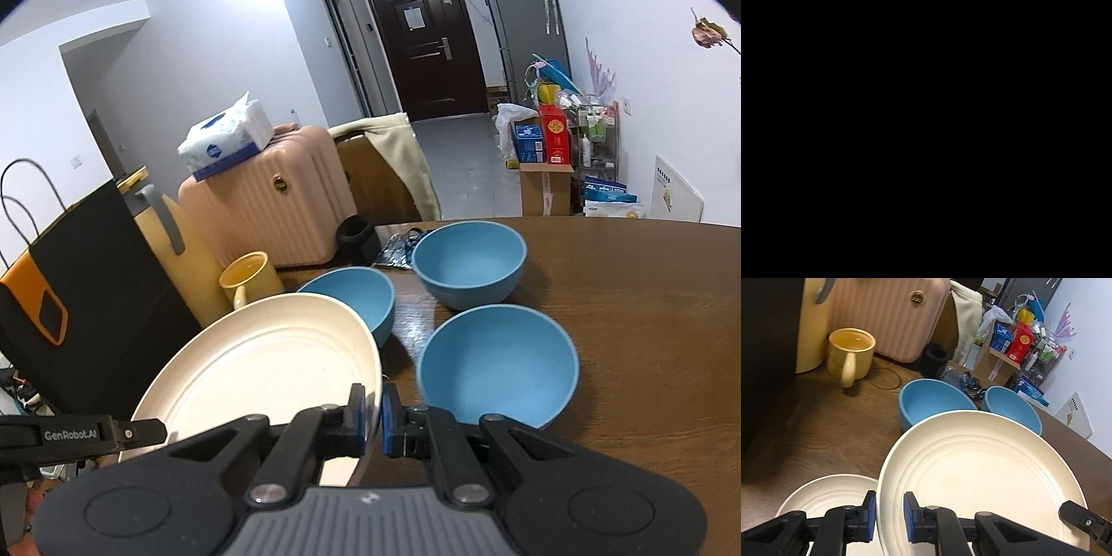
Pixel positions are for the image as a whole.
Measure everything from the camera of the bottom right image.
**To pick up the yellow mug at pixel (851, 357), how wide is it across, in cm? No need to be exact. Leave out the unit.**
9

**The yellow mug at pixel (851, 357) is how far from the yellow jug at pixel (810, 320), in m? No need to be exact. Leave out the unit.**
0.10

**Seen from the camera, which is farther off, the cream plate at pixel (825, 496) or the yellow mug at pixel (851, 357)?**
yellow mug

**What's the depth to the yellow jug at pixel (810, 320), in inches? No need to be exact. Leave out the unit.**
15

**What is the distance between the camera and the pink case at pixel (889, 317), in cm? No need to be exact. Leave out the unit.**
47

